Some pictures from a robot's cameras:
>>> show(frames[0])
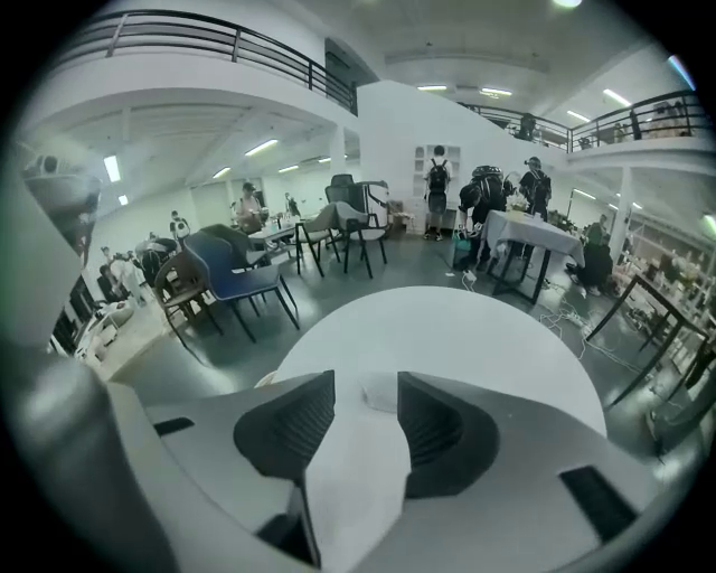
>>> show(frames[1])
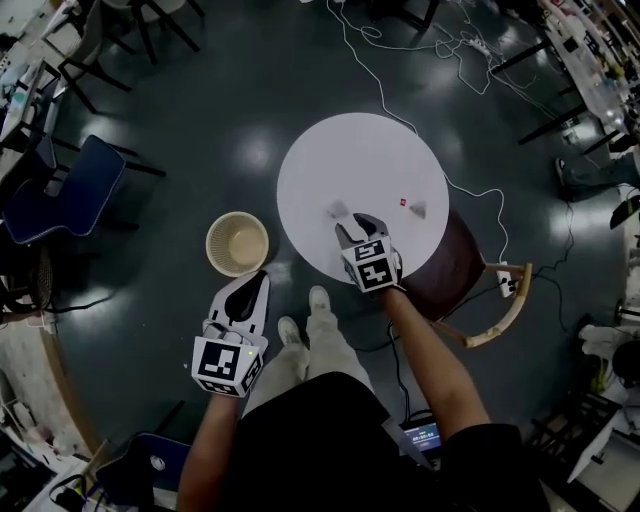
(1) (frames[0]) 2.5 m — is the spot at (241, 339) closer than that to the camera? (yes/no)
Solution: Yes
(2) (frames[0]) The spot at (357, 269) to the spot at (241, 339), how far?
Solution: 1.48 m
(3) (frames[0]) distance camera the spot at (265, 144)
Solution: 2.91 m
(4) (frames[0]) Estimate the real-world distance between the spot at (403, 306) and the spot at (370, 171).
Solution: 4.42 m
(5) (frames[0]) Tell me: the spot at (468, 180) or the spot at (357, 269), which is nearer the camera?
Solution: The spot at (357, 269)
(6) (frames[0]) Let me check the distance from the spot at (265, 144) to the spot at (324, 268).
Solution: 3.60 m
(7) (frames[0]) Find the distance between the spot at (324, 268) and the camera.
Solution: 2.20 m
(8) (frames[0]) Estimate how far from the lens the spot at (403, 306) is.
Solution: 0.35 m
